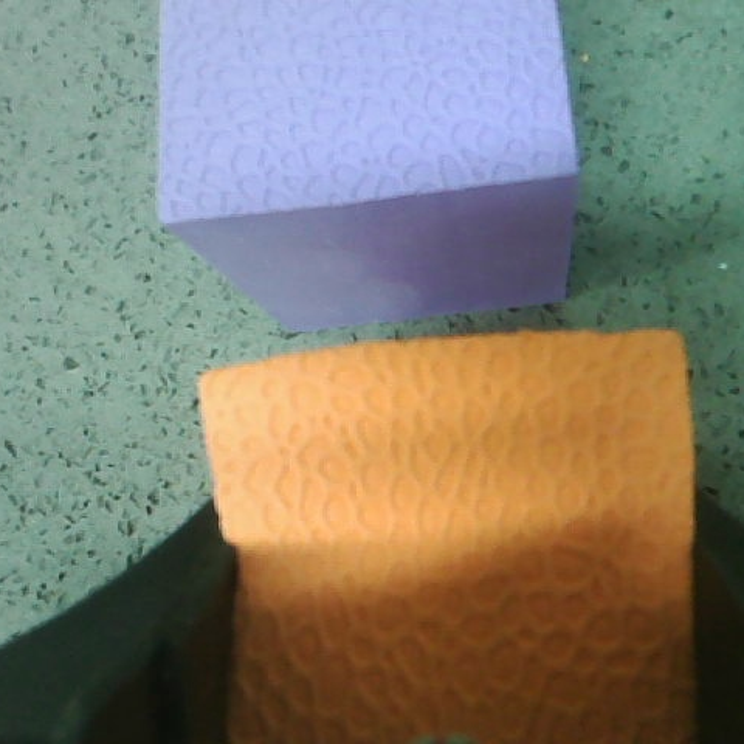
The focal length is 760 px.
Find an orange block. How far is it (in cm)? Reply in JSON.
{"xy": [456, 515], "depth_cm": 8.8}
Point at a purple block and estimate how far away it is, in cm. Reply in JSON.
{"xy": [369, 158], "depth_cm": 10.8}
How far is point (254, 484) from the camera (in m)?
0.089
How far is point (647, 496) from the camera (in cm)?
8.9
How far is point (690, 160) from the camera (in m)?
0.164
